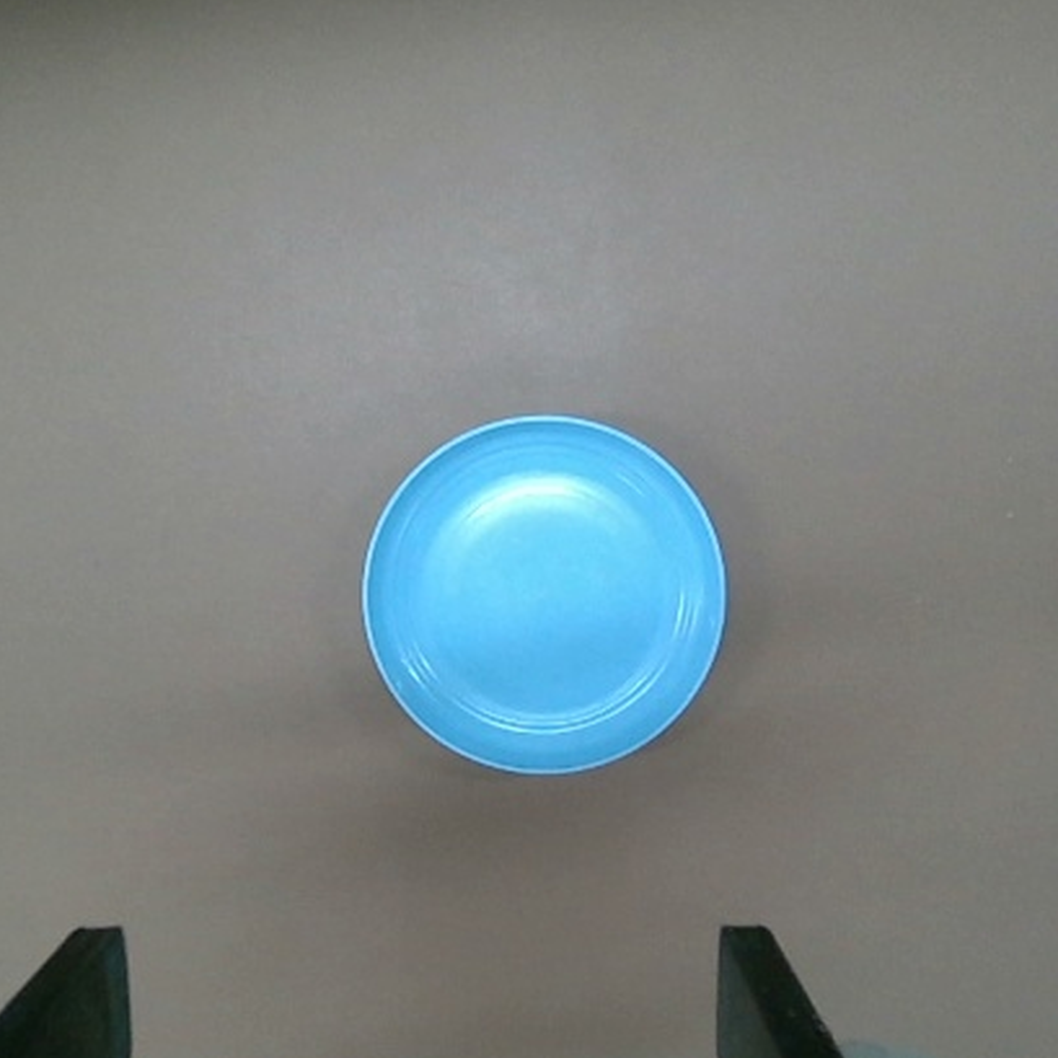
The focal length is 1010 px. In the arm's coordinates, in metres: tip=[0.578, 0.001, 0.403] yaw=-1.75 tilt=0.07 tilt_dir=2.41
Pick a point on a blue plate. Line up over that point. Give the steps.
Blue plate: pixel (541, 591)
Where the gripper would land: (497, 574)
Gap right in the image ≈ 0.025 m
Gap up in the image ≈ -0.010 m
Image right, in the arm's axes = (cos(yaw), sin(yaw)) = (cos(-1.75), sin(-1.75)) = (-0.178, -0.984)
Image up, in the arm's axes = (-sin(yaw), cos(yaw)) = (0.984, -0.178)
Move = gap right · image right + gap up · image up = 0.025 · (-0.178, -0.984) + (-0.010) · (0.984, -0.178) = (-0.014, -0.023) m
New position = tip + move = (0.578, 0.001) + (-0.014, -0.023) = (0.564, -0.022) m
Distance to move = √((-0.014)² + (-0.023)²) = 0.027 m
Lined up before moving (within 0.02 m)? 0.027 ≥ 0.02, so no
